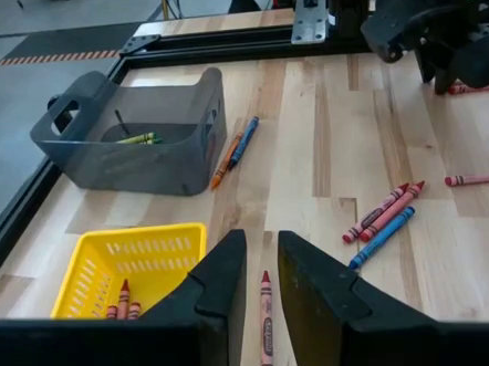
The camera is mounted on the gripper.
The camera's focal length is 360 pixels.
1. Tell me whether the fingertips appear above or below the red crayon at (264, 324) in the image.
above
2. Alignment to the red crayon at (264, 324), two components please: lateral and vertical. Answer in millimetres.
right by 17 mm, down by 147 mm
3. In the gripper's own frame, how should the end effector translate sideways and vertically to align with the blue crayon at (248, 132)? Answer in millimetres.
right by 11 mm, down by 36 mm
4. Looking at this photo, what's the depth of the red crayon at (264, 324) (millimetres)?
284 mm
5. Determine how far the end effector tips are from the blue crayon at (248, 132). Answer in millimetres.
341 mm
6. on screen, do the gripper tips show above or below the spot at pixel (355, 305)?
above
